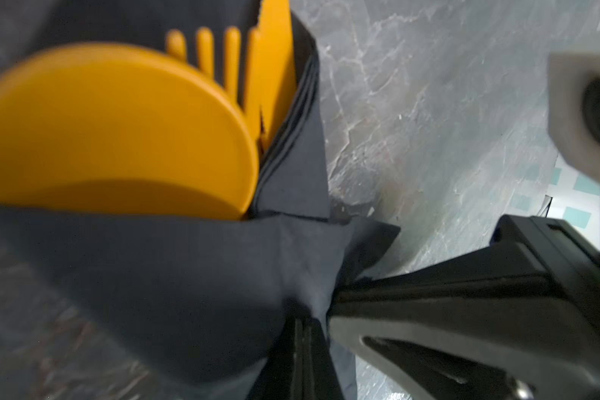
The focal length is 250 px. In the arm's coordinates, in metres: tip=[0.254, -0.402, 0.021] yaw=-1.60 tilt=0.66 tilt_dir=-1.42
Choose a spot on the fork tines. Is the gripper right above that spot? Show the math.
Fork tines: pixel (233, 55)
Going straight down, the gripper lands at: (283, 318)
Error right in the picture ≈ -0.017 m
Error up in the picture ≈ 0.087 m
Picture right, in the arm's axes = (cos(yaw), sin(yaw)) = (cos(-1.60), sin(-1.60)) = (-0.029, -1.000)
Picture up, in the arm's axes = (-sin(yaw), cos(yaw)) = (1.000, -0.029)
Move = error right · picture right + error up · picture up = -0.017 · (-0.029, -1.000) + 0.087 · (1.000, -0.029) = (0.087, 0.014) m
New position = tip + move = (0.254, -0.402) + (0.087, 0.014) = (0.341, -0.388) m
Distance to move = √(0.087² + 0.014²) = 0.088 m
Lined up (within 0.02 m)? 0.088 ≥ 0.02, so no
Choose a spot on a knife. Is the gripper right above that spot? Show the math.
Knife: pixel (275, 29)
Going straight down, the gripper lands at: (283, 318)
Error right in the picture ≈ -0.005 m
Error up in the picture ≈ 0.093 m
Picture right, in the arm's axes = (cos(yaw), sin(yaw)) = (cos(-1.60), sin(-1.60)) = (-0.029, -1.000)
Picture up, in the arm's axes = (-sin(yaw), cos(yaw)) = (1.000, -0.029)
Move = error right · picture right + error up · picture up = -0.005 · (-0.029, -1.000) + 0.093 · (1.000, -0.029) = (0.093, 0.002) m
New position = tip + move = (0.254, -0.402) + (0.093, 0.002) = (0.347, -0.400) m
Distance to move = √(0.093² + 0.002²) = 0.093 m
Lined up (within 0.02 m)? 0.093 ≥ 0.02, so no
